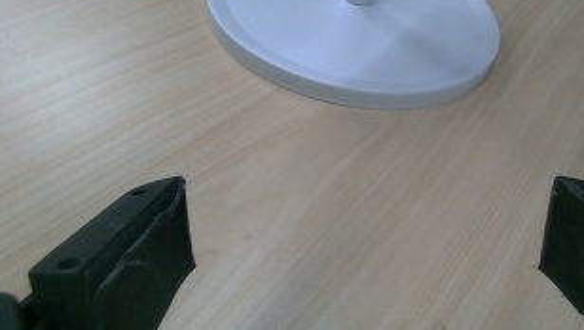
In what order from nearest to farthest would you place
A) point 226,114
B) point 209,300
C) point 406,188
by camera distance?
point 209,300 → point 406,188 → point 226,114

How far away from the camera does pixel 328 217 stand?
0.187m

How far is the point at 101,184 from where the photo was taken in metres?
0.190

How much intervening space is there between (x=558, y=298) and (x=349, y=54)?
0.560ft

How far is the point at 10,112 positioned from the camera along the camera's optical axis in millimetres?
213

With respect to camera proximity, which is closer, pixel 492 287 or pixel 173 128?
pixel 492 287

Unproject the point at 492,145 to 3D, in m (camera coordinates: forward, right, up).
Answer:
(0.225, 0.114, 0.011)

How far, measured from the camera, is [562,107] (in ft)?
0.835

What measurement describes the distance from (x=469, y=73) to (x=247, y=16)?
14.6 cm

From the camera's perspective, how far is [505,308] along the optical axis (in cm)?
16.4

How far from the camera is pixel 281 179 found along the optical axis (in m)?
0.199

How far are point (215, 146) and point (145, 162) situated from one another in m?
0.033

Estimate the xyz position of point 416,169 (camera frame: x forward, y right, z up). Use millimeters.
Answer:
(209, 65, -2)

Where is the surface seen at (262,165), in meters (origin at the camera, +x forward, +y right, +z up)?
(0.203, -0.014, -0.001)

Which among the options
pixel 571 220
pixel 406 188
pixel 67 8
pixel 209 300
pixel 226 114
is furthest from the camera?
pixel 67 8

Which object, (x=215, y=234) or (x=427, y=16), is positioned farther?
(x=427, y=16)

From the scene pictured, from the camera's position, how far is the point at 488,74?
0.268 metres

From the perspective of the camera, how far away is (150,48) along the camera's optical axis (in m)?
0.255

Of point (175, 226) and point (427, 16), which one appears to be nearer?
point (175, 226)

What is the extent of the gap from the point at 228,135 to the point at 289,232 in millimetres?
64

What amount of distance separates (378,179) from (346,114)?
4.7 cm

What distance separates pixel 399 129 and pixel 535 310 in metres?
0.111

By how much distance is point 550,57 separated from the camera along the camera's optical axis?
0.954 ft
